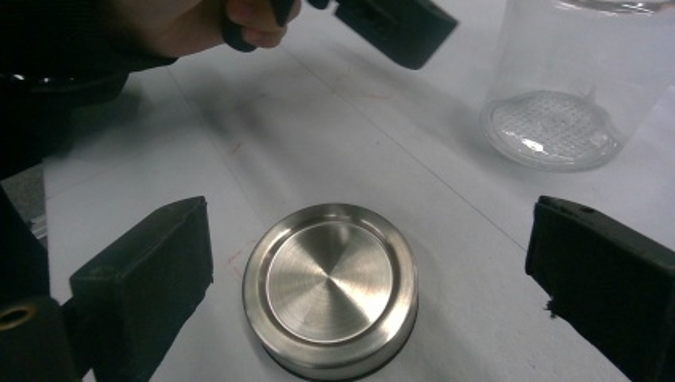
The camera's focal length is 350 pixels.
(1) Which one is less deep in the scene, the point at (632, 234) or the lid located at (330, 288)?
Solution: The point at (632, 234)
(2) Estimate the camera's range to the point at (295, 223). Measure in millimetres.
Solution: ~158 mm
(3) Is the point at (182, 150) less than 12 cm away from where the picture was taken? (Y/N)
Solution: N
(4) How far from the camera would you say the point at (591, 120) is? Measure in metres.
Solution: ~0.200 m
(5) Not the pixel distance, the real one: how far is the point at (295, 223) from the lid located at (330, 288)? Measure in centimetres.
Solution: ~3.5 cm
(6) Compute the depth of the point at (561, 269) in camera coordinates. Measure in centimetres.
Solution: ~8.1 cm
